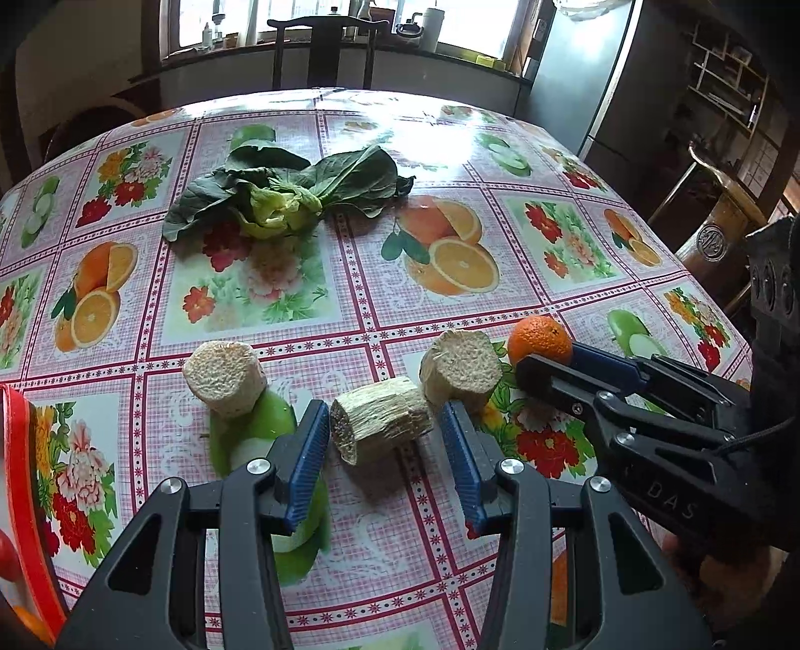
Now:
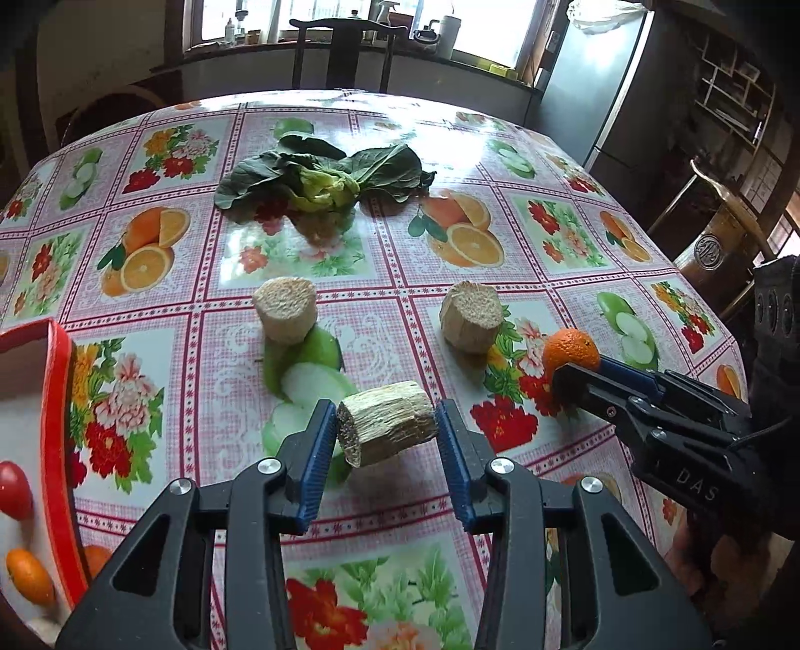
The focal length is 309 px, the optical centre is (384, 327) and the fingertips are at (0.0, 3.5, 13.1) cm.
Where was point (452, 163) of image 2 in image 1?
[437, 163]
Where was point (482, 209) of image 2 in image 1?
[471, 217]
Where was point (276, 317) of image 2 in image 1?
[209, 397]
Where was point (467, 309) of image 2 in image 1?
[455, 372]
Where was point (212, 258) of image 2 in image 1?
[156, 305]
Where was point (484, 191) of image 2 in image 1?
[473, 195]
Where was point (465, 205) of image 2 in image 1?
[451, 214]
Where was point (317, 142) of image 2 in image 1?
[275, 151]
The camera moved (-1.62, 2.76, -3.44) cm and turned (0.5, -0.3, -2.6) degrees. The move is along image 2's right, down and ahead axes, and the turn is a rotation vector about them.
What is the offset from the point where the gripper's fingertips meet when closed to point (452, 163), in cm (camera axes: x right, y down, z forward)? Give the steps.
Same point in image 1: (437, 163)
Lens distortion: too large to triangulate
Depth ≈ 27.7 cm
Right of the camera ≈ 7.0 cm
Down from the camera ≈ -16.8 cm
Offset = (right, down, depth) - fingertips = (7.0, -16.8, 27.7) - (0.0, 3.5, 13.1) = (7.0, -20.3, 14.6) cm
Between the fingers? no
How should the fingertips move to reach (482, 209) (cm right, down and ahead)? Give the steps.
Same point in image 1: (471, 217)
Lens distortion: too large to triangulate
Depth ≈ 25.0 cm
Right of the camera ≈ 8.7 cm
Down from the camera ≈ -10.5 cm
Offset = (right, down, depth) - fingertips = (8.7, -10.5, 25.0) - (0.0, 3.5, 13.1) = (8.7, -14.0, 11.9) cm
Between the fingers? no
